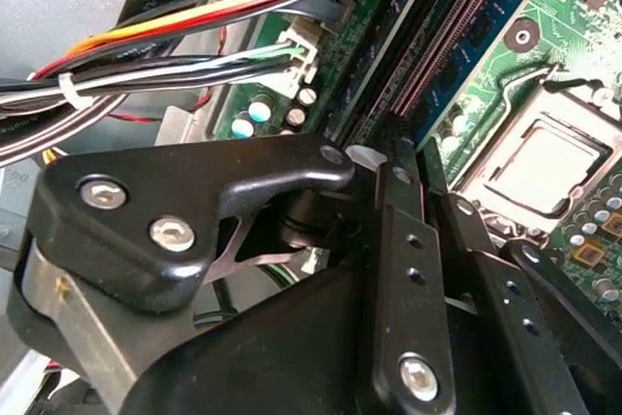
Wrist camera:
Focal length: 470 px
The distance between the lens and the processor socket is 178 mm.
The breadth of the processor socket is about 55 mm.
